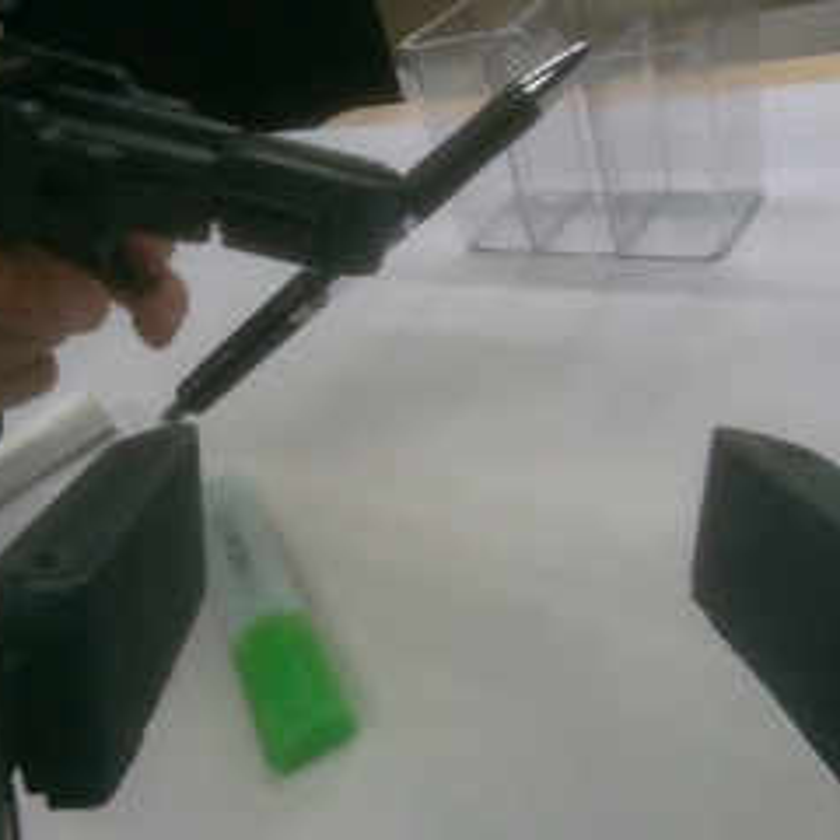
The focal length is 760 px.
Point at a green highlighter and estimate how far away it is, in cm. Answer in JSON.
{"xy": [295, 698], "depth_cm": 19.7}
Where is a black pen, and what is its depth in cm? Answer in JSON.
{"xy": [523, 99], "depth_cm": 17.6}
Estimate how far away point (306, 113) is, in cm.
161.1
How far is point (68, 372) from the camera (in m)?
0.434
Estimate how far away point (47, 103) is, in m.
0.188
